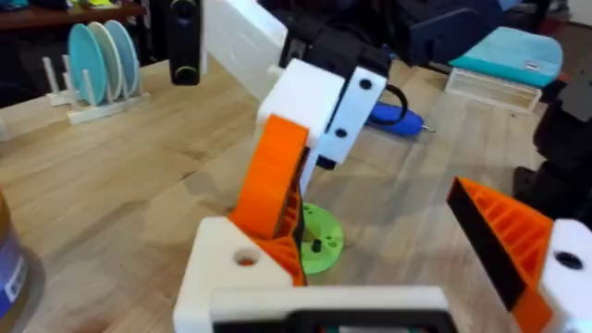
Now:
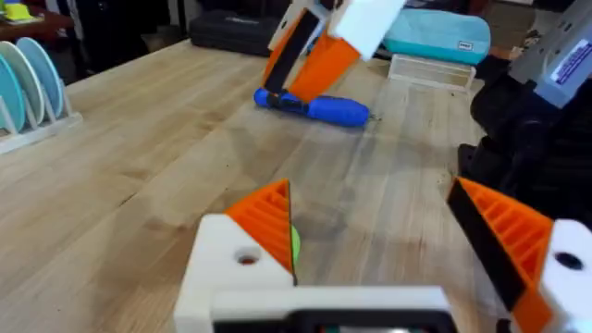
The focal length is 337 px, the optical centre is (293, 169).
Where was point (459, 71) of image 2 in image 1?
[523, 92]
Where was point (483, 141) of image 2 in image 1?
[544, 167]
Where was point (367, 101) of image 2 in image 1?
[422, 112]
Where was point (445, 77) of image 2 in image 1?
[507, 96]
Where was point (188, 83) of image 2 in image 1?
hidden
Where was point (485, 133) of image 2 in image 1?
[545, 159]
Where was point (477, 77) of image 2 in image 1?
[542, 100]
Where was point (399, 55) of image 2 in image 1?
[459, 69]
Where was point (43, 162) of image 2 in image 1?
[115, 134]
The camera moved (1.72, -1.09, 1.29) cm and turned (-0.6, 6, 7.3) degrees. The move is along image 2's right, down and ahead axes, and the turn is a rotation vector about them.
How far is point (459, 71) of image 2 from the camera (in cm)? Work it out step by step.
Match in image 1: (523, 92)
Lens distortion: small
With the camera's turn undone = (523, 92) rotated by (0.6, -6, -7.3) degrees = (464, 68)
Parallax in x = 464 - 459 = 5 px, too small to triangulate
Estimated depth ≈ 76.8 cm
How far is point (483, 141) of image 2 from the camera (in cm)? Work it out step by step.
Match in image 1: (544, 167)
Lens distortion: small
With the camera's turn undone = (544, 167) rotated by (0.6, -6, -7.3) degrees = (491, 136)
Parallax in x = 491 - 483 = 8 px, too small to triangulate
Estimated depth ≈ 45.3 cm
